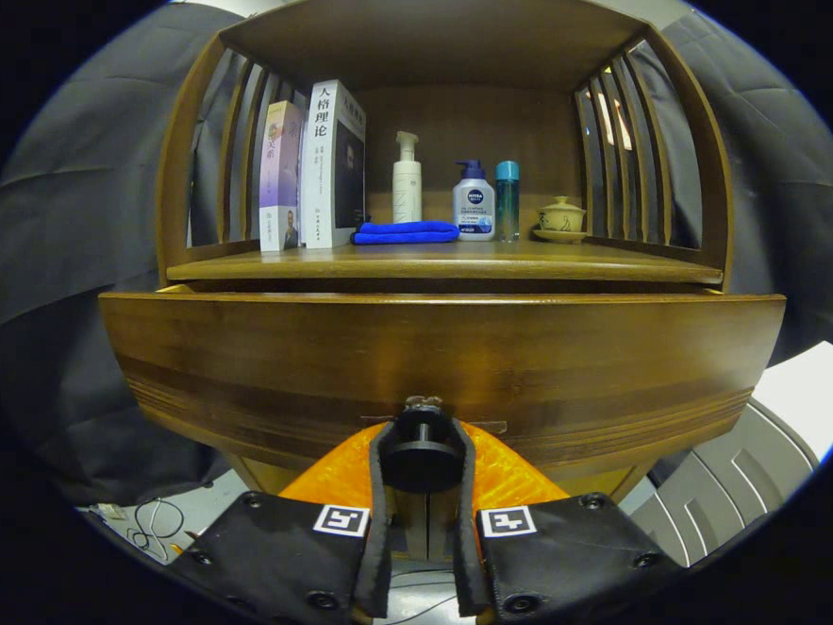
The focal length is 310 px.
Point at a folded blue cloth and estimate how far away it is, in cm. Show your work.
Location: (406, 232)
Endpoints: (353, 234), (458, 231)
Size in pixels = √((458 - 353)² + (234 - 231)²) = 105 px
Actual size ≈ 13.5 cm
Depth = focal length × actual size / size in pixels = 310 × 13.5 / 105 = 39.9 cm
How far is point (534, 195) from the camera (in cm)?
50.5
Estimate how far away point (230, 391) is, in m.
0.152
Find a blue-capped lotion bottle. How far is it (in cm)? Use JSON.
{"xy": [474, 201], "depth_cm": 41.6}
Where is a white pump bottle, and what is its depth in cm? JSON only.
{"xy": [407, 179], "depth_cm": 41.8}
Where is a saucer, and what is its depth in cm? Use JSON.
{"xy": [561, 236], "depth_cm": 43.1}
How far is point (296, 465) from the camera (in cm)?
16.2
